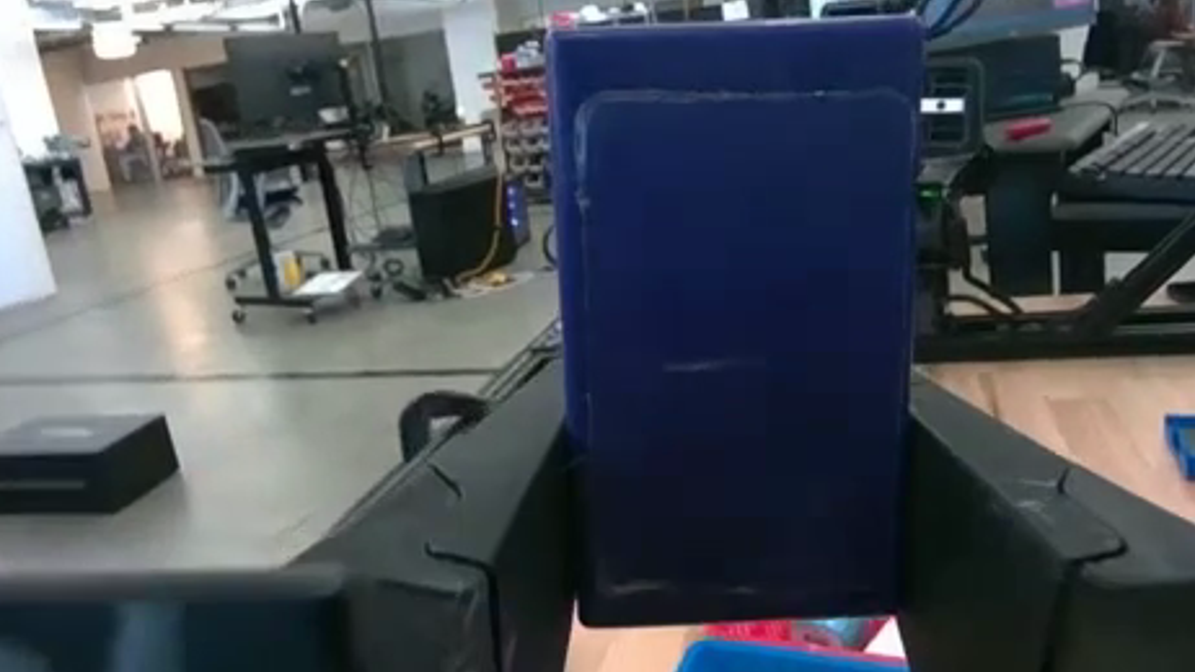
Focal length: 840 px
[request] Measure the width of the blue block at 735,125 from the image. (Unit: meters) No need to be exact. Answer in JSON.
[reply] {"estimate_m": 0.03}
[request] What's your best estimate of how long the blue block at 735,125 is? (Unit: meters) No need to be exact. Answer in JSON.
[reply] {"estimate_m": 0.06}
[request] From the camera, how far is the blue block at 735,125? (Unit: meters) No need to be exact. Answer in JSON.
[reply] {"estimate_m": 0.08}
